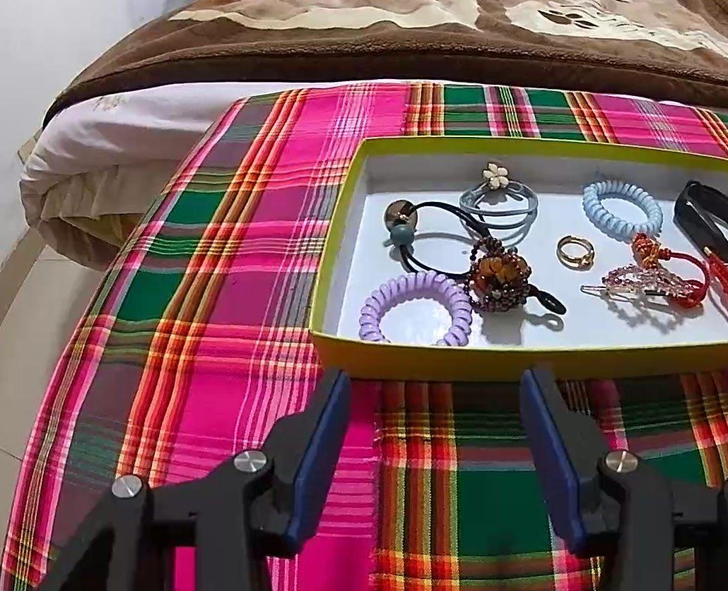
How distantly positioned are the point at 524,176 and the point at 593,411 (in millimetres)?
159

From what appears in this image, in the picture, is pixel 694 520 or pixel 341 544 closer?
pixel 694 520

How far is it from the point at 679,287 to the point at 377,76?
0.425 meters

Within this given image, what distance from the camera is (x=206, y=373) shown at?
8.07 inches

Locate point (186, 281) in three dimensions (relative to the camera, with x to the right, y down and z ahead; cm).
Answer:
(-10.7, -0.7, 24.5)

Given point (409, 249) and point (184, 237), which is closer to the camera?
point (409, 249)

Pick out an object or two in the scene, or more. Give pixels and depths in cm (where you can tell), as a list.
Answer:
- gold ring [576, 251]
- purple coil tie [415, 306]
- plaid cloth [214, 345]: 21.5 cm
- crystal clip [642, 283]: 19.6 cm
- green-rimmed tray [511, 356]: 16.0 cm
- beaded flower tie [500, 278]

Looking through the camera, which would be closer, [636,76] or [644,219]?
[644,219]

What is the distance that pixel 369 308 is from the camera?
20.9cm

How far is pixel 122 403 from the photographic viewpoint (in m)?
0.197

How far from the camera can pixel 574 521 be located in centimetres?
6.4

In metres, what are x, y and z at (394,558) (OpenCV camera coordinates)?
(0.008, 0.100, 0.144)

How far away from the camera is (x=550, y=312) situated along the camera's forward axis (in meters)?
0.199

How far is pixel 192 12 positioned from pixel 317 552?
36.19 inches

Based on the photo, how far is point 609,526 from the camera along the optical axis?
0.060 m

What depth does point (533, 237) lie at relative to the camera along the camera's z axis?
0.758 ft

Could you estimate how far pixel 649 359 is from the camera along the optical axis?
153mm

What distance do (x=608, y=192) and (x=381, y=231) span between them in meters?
0.151
